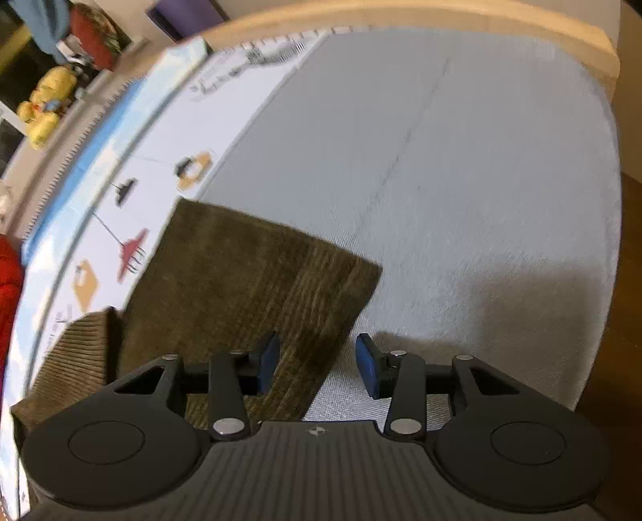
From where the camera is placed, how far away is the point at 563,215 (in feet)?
0.49

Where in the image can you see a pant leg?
(249,280)

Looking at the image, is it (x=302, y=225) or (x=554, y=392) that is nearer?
(x=554, y=392)

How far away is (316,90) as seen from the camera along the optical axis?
297mm

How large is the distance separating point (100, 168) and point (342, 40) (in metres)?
0.58

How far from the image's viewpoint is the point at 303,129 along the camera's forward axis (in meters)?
0.28

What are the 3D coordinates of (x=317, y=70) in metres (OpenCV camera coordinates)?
(0.001, -0.247, 0.315)

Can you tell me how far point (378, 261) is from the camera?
0.19 metres

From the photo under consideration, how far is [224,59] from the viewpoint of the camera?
1.545ft

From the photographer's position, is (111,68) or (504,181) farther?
(111,68)

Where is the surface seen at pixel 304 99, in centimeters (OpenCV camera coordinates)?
(-1.4, -18.9, 29.8)

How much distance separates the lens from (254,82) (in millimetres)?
369

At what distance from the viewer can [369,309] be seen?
0.18 meters

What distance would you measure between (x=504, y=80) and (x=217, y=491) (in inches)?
13.24

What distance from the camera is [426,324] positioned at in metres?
0.16

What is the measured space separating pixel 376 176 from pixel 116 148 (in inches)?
25.05

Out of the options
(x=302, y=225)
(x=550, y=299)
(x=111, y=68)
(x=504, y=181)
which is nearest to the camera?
(x=550, y=299)

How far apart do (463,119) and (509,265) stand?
133 millimetres
